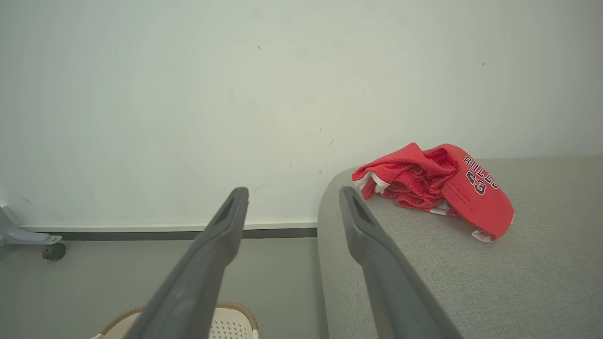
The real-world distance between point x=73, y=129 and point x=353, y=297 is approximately 84.6 cm.
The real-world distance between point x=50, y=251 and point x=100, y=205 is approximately 21.3 cm.
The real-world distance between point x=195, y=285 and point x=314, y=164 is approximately 62.0 cm.
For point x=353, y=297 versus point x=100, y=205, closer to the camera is point x=353, y=297.
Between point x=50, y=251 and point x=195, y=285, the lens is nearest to point x=195, y=285.
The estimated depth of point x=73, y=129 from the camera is 61.9 cm.
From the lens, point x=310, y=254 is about 73.1 cm away.
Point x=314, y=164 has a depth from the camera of 67.1 cm.
